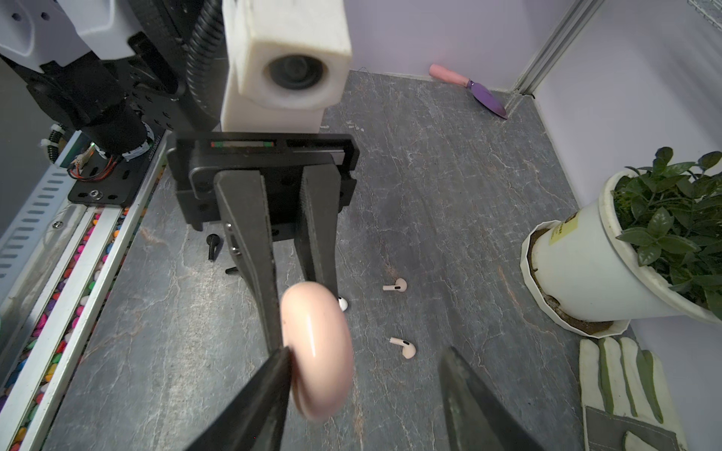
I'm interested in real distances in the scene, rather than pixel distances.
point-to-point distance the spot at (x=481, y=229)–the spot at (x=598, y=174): 10.5in
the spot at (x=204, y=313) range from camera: 11.8in
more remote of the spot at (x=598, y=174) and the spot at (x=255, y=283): the spot at (x=598, y=174)
